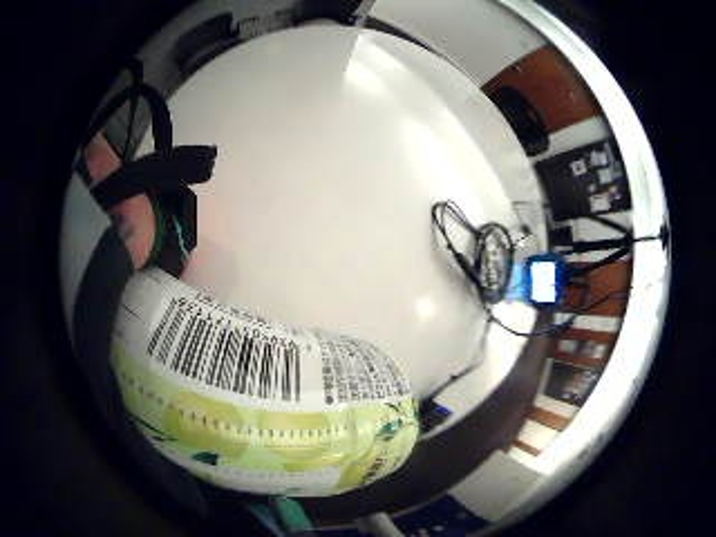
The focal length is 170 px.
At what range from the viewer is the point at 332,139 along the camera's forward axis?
208 millimetres

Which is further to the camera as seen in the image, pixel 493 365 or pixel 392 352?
pixel 493 365

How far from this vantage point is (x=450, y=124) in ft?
0.982

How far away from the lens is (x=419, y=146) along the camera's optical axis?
0.257 meters

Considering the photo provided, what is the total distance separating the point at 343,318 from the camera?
0.197 m

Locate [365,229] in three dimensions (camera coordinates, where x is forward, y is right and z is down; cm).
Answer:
(21.3, 0.3, -3.7)

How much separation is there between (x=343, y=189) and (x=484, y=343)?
402 mm

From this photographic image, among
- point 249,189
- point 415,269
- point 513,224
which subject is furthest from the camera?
point 513,224

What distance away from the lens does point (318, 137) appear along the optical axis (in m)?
0.202

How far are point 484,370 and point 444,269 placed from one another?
11.27 inches

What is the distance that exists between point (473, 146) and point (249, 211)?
1.587 feet

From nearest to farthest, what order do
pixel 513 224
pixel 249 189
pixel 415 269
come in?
1. pixel 249 189
2. pixel 415 269
3. pixel 513 224

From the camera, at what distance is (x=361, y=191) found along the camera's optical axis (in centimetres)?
21.4

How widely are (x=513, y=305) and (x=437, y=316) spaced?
0.278m

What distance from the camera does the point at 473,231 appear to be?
0.277 m

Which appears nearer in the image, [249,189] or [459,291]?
[249,189]

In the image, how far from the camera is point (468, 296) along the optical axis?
273 millimetres

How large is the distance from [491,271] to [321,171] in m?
0.349

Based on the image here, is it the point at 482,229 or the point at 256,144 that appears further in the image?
the point at 482,229

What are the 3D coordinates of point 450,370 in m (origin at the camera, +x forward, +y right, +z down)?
(0.257, 0.164, 0.210)

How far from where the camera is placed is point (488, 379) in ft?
0.960

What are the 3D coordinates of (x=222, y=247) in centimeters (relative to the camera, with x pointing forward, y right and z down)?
(15.6, -16.0, -1.3)

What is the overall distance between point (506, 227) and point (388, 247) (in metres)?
0.332
